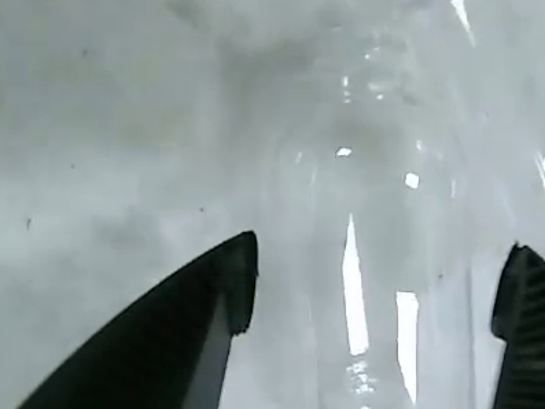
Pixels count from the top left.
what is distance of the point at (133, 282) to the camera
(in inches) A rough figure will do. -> 6 inches
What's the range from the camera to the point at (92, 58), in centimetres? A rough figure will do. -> 15 centimetres
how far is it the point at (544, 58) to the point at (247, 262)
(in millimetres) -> 97 millimetres
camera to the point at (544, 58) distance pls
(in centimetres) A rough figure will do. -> 16 centimetres
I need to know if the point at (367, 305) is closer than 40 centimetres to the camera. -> yes
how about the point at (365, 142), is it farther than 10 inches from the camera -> no
